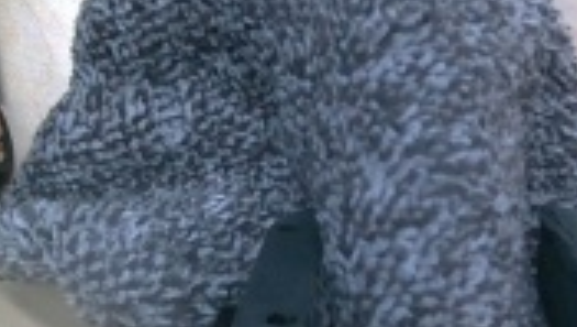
> Could you estimate how far the cloth seen at (337, 77) is from the camera in millimetres? Number only.
85
> What's the straight distance from the spot at (80, 246) over to the cloth seen at (337, 77) in millimetres? Number only.
44
> Find the distance between the spot at (67, 322) and the camera. [millimetres] Number only.
128
> Can you tell how far the spot at (265, 8) is from the camera in millimetres? Number only.
95
> Work out how far the spot at (476, 21) is from the camera's viewpoint. [millimetres] Number only.
79
> Camera distance of the spot at (321, 259) in millimetres? Number only.
82
